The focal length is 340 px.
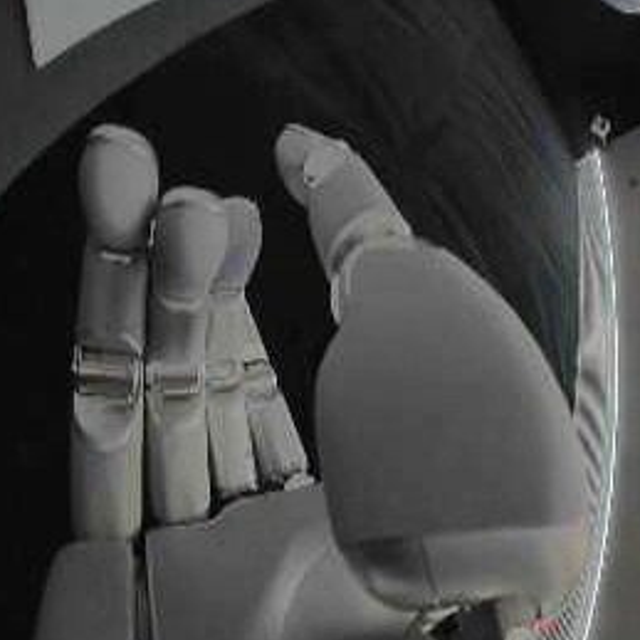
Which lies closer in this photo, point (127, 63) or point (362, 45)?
point (127, 63)

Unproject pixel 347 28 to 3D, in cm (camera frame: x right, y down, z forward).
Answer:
(9.6, -78.8, 95.8)

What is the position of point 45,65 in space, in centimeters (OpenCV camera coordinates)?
(-16.1, -11.7, 13.2)

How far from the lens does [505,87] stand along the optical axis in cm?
163.5

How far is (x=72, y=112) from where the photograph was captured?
0.182m

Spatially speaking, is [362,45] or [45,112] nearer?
[45,112]

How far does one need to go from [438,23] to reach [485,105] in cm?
40.3

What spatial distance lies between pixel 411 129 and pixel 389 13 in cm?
48.8

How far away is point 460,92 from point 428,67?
214 mm

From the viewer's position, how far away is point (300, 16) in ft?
2.813

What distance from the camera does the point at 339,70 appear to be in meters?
0.902

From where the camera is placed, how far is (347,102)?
898 millimetres

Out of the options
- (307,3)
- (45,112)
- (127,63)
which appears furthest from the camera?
(307,3)

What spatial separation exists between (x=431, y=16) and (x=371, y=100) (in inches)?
32.07

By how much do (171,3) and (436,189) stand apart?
3.279 feet

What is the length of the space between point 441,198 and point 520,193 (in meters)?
0.698

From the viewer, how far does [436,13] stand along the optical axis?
1.347 metres

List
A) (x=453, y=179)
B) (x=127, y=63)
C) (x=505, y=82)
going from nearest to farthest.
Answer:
(x=127, y=63) < (x=453, y=179) < (x=505, y=82)

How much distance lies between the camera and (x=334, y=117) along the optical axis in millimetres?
861

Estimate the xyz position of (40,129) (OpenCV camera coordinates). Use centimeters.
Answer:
(-18.9, -10.0, 16.3)

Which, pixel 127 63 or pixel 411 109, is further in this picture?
pixel 411 109

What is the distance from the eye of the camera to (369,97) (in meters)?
0.953

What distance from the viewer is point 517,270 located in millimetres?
1238
